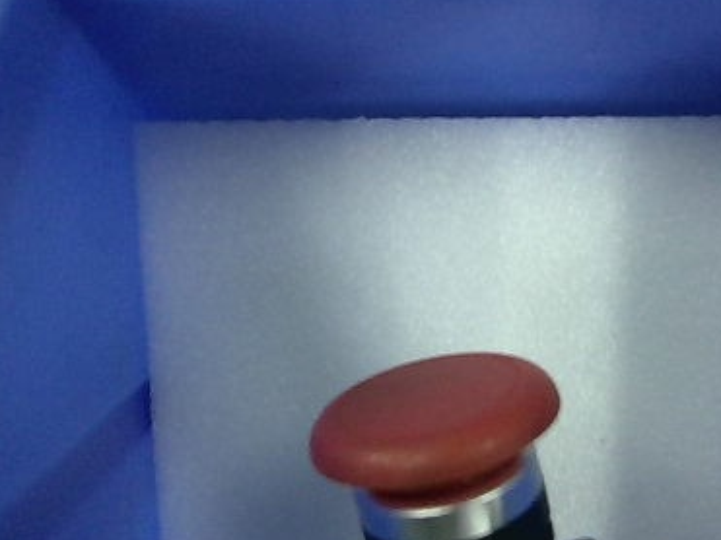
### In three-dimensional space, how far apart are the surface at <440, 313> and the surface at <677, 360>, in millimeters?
50

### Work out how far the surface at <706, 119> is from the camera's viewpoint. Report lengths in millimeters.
178

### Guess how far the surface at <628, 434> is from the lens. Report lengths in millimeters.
187

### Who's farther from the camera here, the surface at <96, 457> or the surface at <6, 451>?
surface at <96, 457>

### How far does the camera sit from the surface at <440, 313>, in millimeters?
187

